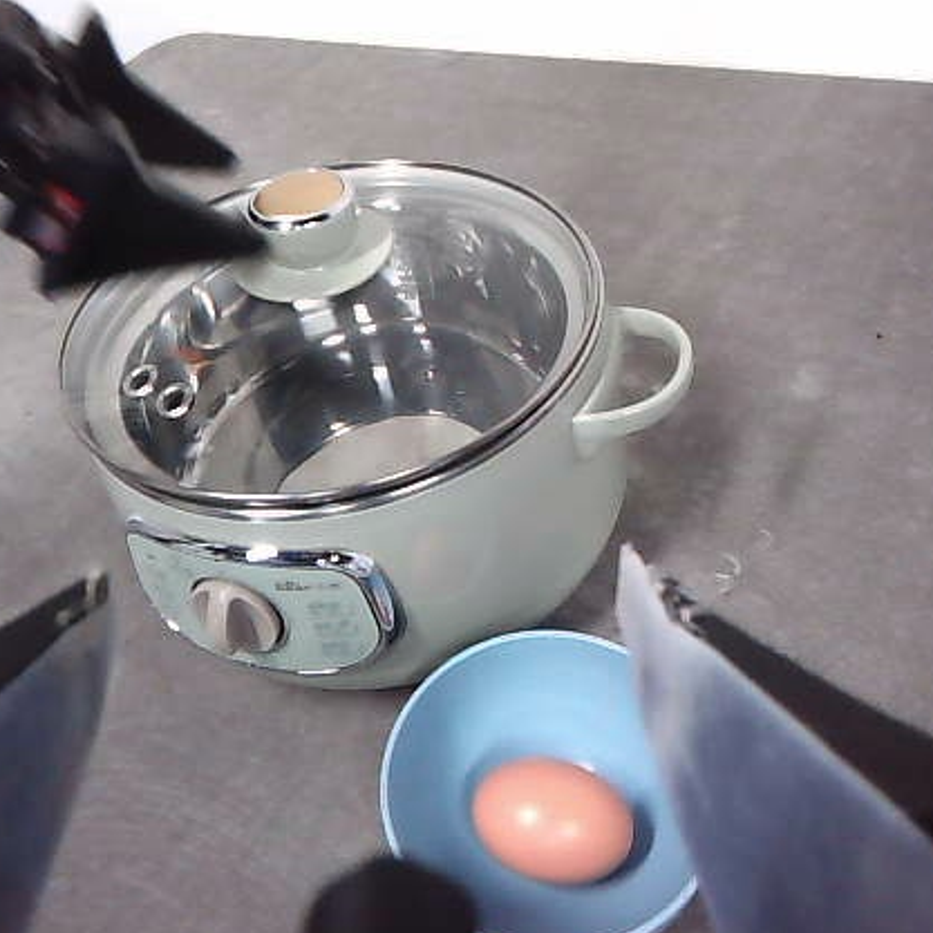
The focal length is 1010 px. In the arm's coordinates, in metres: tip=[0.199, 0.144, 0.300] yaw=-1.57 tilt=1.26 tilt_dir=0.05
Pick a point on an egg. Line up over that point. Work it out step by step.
Egg: at (549, 820)
Where the gripper would land: below the picture
Offset right in the picture: about 0.025 m
Offset up in the picture: about 0.098 m
Picture right, in the arm's axes = (cos(yaw), sin(yaw)) = (cos(-1.57), sin(-1.57)) = (0.001, -1.000)
Picture up, in the arm's axes = (-sin(yaw), cos(yaw)) = (1.000, 0.001)
Move = offset right * picture right + offset up * picture up = 0.025 * (0.001, -1.000) + 0.098 * (1.000, 0.001) = (0.098, -0.025) m
Goal = tip + move = (0.199, 0.144) + (0.098, -0.025) = (0.297, 0.119) m
Distance to move = sqrt(0.098^2 + (-0.025)^2) = 0.101 m
Already lined up (within 0.02 m)? 0.101 >= 0.02, so no
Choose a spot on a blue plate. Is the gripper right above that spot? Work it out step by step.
Blue plate: at (529, 692)
Where the gripper would land: below the picture
Offset right in the picture: about 0.024 m
Offset up in the picture: about 0.151 m
Picture right, in the arm's axes = (cos(yaw), sin(yaw)) = (cos(-1.57), sin(-1.57)) = (0.001, -1.000)
Picture up, in the arm's axes = (-sin(yaw), cos(yaw)) = (1.000, 0.001)
Move = offset right * picture right + offset up * picture up = 0.024 * (0.001, -1.000) + 0.151 * (1.000, 0.001) = (0.151, -0.024) m
Goal = tip + move = (0.199, 0.144) + (0.151, -0.024) = (0.350, 0.120) m
Distance to move = sqrt(0.151^2 + (-0.024)^2) = 0.153 m
Lined up (within 0.02 m)? 0.153 >= 0.02, so no
